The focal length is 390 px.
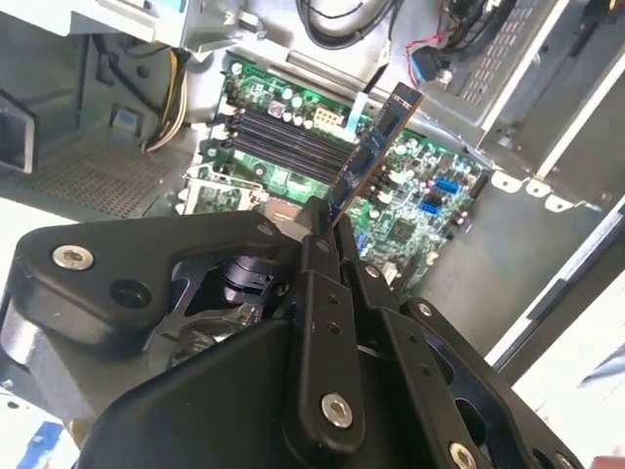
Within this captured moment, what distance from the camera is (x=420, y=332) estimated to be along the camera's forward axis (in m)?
0.09

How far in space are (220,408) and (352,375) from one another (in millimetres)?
24

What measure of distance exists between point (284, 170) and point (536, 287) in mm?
216

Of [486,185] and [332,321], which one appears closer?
[332,321]

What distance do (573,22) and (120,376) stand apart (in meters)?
0.38

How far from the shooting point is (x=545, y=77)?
1.038 feet

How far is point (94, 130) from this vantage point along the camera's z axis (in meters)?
0.32

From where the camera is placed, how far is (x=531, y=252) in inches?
10.85

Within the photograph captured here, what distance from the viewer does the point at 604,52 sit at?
0.893 ft

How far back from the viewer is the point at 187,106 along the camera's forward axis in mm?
323

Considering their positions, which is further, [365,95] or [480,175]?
[480,175]

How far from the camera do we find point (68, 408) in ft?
0.20

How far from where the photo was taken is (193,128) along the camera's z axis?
32.3 cm

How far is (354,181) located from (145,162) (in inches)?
8.48

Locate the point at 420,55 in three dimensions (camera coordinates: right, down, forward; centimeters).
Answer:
(7.6, -12.5, 26.8)

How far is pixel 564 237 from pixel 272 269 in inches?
8.93

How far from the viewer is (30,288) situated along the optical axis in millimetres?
64

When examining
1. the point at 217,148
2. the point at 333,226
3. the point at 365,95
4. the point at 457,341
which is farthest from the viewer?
the point at 217,148

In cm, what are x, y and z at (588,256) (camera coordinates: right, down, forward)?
(15.3, 1.2, 21.1)

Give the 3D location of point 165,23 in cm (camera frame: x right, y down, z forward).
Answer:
(-6.1, -8.8, 16.0)

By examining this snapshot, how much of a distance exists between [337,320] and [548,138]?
11.55 inches

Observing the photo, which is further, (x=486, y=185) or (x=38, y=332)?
(x=486, y=185)

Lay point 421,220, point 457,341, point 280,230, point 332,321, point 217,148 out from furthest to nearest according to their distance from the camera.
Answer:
point 421,220 > point 217,148 > point 280,230 > point 457,341 > point 332,321
